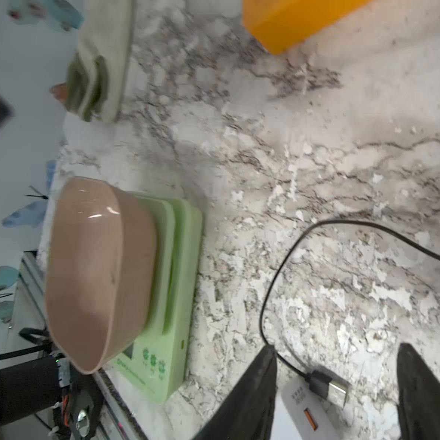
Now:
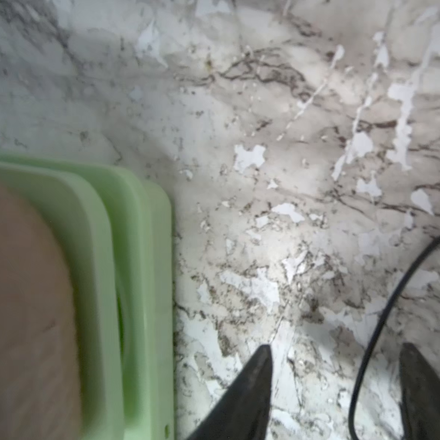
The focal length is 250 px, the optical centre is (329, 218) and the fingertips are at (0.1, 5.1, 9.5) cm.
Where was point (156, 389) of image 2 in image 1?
[180, 316]
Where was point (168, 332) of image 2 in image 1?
[192, 287]
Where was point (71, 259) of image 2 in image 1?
[158, 238]
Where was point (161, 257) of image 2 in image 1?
[194, 244]
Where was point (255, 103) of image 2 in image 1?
[241, 172]
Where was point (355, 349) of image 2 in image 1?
[272, 293]
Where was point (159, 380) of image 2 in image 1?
[182, 311]
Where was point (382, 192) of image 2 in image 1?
[285, 211]
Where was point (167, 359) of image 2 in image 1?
[188, 303]
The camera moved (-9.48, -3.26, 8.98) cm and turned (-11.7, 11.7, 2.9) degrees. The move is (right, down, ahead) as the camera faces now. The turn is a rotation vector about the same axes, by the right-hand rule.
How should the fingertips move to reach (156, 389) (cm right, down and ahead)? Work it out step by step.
Match in image 1: (180, 316)
Lens distortion: small
With the camera's turn undone = (180, 316) rotated by (11.7, -11.7, -2.9) degrees = (118, 280)
Parallax in y = 280 - 389 = -109 px
Pixels from centre = 280 - 218 = 62 px
Depth = (focal length * move down - pixels from centre * move ahead) / parallax = (250 * (-3.26) - 62 * 8.98) / (-109) = (-815 - 556.76) / (-109) = -1371.76 / (-109) = 12.6 cm
Right of the camera ~ -8.8 cm
Down from the camera ~ 8.0 cm
Offset = (right, down, depth) - fingertips = (-8.8, 8.0, 12.6) - (0.1, 5.1, 9.5) = (-8.9, 2.9, 3.1) cm
Is that point where the fingertips would close? no
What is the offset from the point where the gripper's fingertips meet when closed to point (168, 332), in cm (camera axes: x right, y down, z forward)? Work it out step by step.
Match in image 1: (192, 287)
Lens distortion: small
With the camera's turn undone = (192, 287) rotated by (11.7, -11.7, -2.9) degrees = (127, 249)
Parallax in y = 249 - 332 = -83 px
Pixels from centre = 249 - 218 = 31 px
Depth = (focal length * move down - pixels from centre * move ahead) / parallax = (250 * (-3.26) - 31 * 8.98) / (-83) = (-815 - 278.38) / (-83) = -1093.38 / (-83) = 13.2 cm
Right of the camera ~ -8.6 cm
Down from the camera ~ 5.6 cm
Offset = (right, down, depth) - fingertips = (-8.6, 5.6, 13.2) - (0.1, 5.1, 9.5) = (-8.7, 0.5, 3.7) cm
Is that point where the fingertips would close? no
